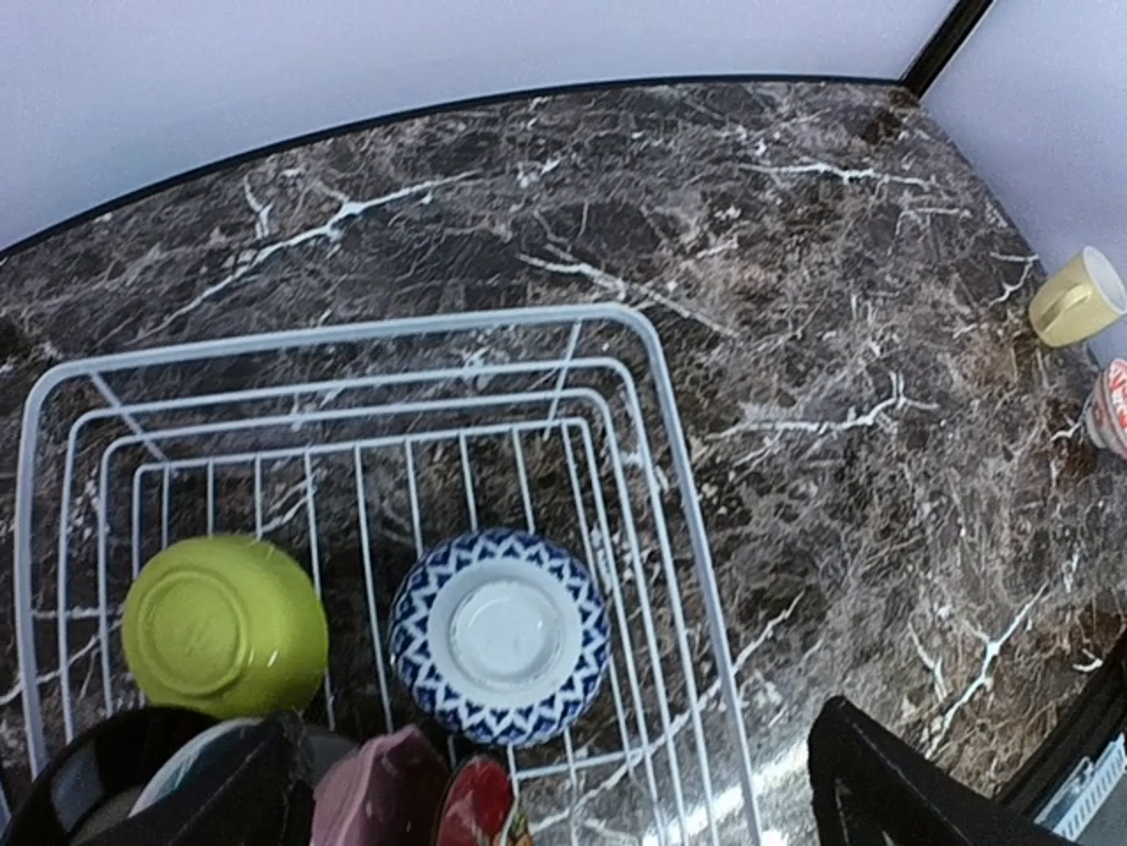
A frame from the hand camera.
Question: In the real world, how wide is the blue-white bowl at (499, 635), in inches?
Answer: ~4.1 inches.

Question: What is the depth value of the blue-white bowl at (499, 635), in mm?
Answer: ~249 millimetres.

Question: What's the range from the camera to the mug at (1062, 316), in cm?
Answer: ~45.4 centimetres.

